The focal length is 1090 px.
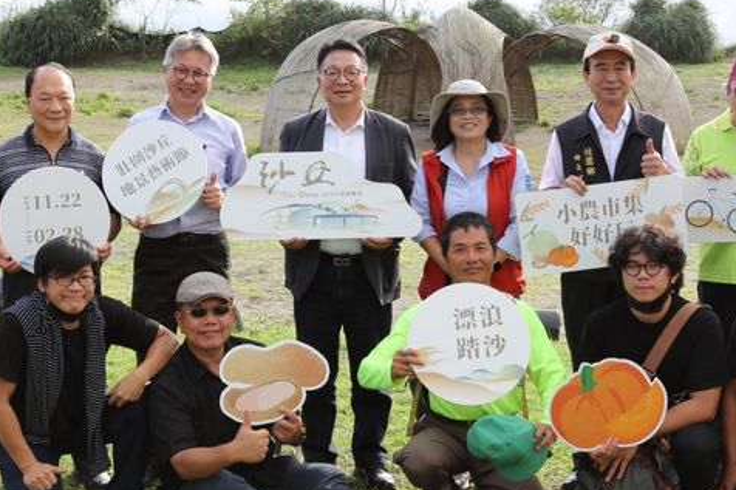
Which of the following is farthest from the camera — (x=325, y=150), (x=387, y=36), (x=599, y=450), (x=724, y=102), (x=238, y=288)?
(x=724, y=102)

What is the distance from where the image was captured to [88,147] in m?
4.63

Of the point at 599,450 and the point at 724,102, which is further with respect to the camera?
the point at 724,102

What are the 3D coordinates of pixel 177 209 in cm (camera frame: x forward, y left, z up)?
(445, 78, 15)

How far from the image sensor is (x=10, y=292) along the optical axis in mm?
4516

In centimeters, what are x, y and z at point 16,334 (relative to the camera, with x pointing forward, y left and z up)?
(404, 129, -33)

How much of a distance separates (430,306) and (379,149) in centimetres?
85

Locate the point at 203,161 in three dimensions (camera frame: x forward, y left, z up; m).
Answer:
(4.48, 0.67, 0.34)

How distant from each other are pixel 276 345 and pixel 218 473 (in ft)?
1.62

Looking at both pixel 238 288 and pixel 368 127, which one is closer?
pixel 368 127

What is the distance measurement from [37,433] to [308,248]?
1.25m

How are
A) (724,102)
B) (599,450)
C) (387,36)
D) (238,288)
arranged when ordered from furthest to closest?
(724,102), (387,36), (238,288), (599,450)

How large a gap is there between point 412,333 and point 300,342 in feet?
1.52

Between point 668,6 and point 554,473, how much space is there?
28777mm

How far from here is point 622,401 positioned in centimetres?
383

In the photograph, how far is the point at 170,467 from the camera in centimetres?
404

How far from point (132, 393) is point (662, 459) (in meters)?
1.95

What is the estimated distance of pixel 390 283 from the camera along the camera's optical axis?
455 cm

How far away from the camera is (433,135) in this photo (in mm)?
4538

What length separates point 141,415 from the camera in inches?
162

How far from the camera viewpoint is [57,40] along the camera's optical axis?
2988cm

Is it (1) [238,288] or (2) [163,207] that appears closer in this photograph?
(2) [163,207]

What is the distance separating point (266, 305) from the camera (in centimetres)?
788
